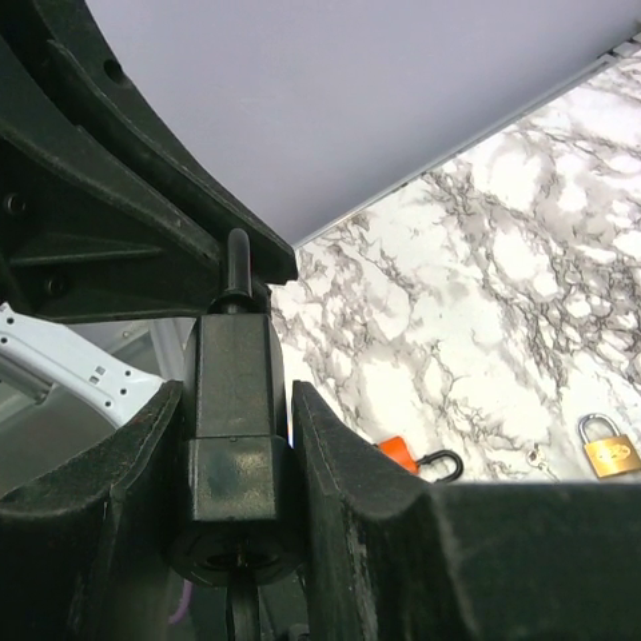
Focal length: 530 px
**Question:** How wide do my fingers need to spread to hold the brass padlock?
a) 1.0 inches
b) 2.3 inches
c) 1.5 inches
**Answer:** c

